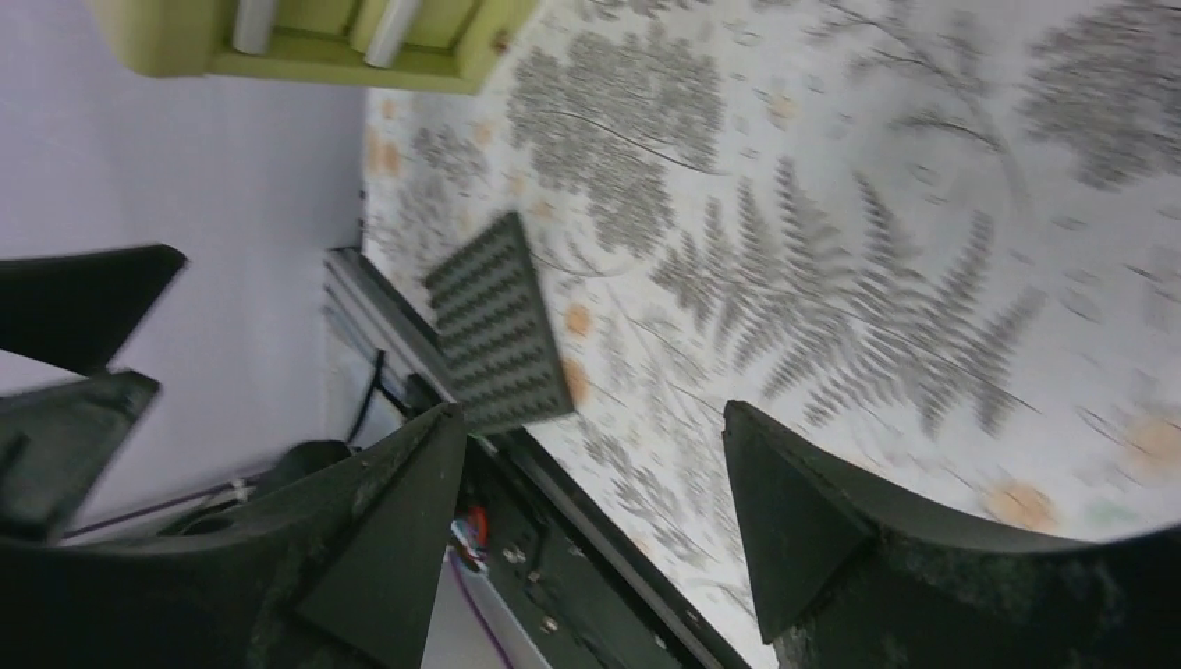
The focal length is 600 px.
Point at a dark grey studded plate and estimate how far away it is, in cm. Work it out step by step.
Position in the image: (493, 328)
Edges: (469, 243), (520, 426)
Size in pixels = √((520 − 469)² + (426 − 243)²) = 190 px
Real size ≈ 12.4 cm
Depth = focal length × real size ÷ size in pixels = 600 × 12.4 ÷ 190 = 39.2 cm
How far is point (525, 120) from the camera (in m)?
0.345
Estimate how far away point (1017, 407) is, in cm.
18.9
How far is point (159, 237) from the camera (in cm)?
53.3
